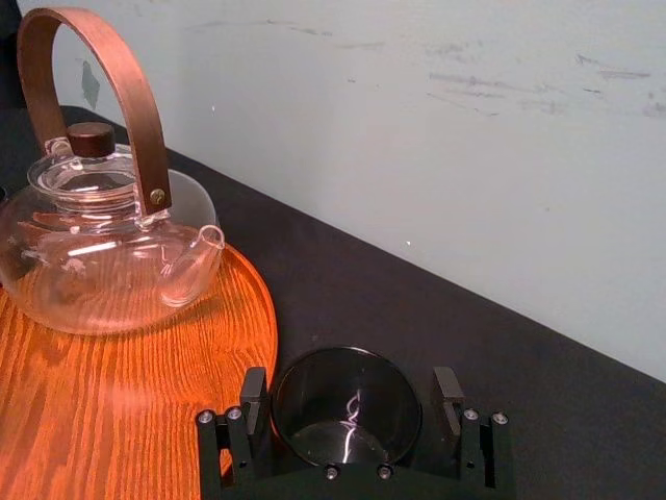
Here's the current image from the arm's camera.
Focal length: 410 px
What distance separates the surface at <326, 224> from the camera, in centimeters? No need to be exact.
44
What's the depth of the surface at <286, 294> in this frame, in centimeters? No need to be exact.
33
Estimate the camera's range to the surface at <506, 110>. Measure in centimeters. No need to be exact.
29
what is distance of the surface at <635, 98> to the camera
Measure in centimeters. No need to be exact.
25
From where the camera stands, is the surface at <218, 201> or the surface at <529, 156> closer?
surface at <529, 156>
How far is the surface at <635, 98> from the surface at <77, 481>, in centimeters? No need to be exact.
37
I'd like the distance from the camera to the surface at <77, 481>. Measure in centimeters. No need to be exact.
19
